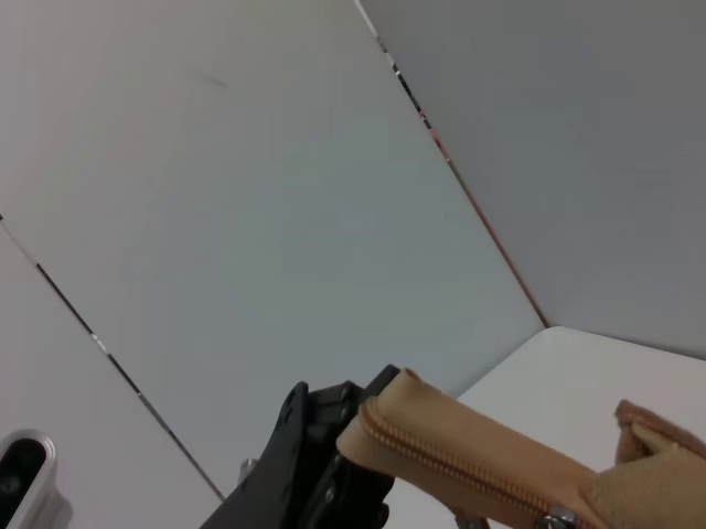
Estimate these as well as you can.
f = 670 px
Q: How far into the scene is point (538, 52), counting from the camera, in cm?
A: Around 49.3 cm
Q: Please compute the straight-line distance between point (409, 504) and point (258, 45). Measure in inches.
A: Around 17.9 in
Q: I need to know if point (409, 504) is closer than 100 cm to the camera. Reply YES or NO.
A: YES
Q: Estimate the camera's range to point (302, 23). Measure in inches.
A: Around 25.6 in
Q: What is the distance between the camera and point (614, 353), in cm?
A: Around 63.1 cm
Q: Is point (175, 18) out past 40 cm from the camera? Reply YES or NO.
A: YES
